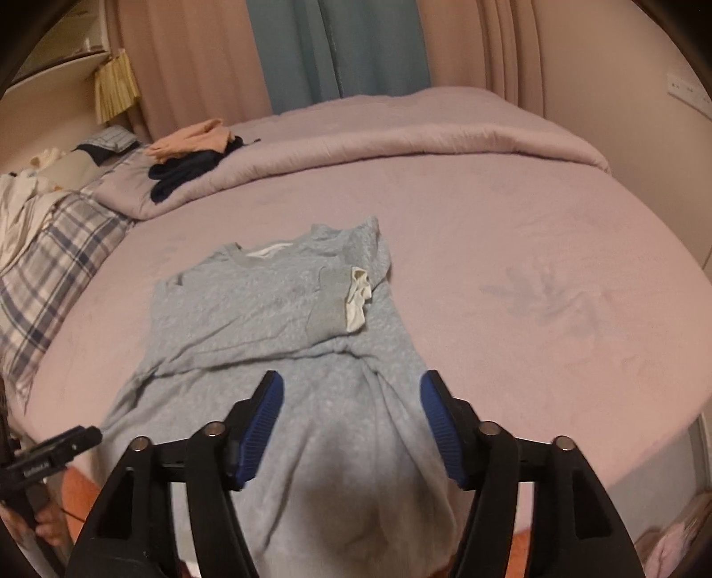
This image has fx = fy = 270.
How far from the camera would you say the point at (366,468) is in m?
0.181m
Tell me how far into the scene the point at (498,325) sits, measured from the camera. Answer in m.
0.252m
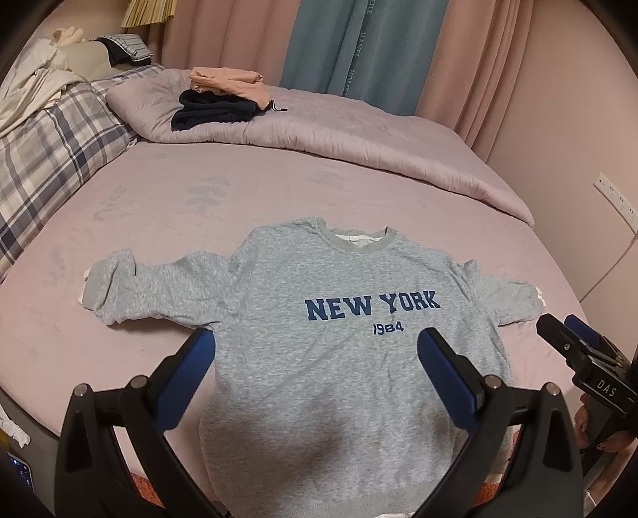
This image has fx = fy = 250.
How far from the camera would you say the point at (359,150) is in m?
0.651m
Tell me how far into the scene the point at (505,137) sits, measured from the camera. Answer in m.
1.198m
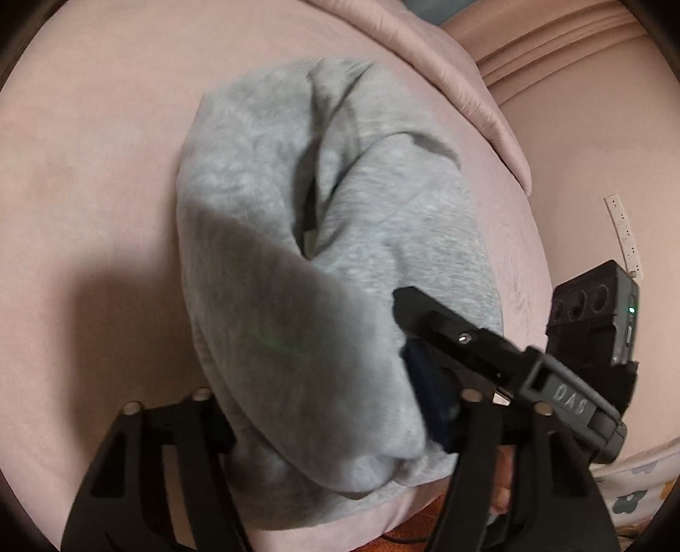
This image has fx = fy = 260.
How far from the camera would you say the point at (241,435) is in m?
0.067m
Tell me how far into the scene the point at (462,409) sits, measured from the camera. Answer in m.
0.066m
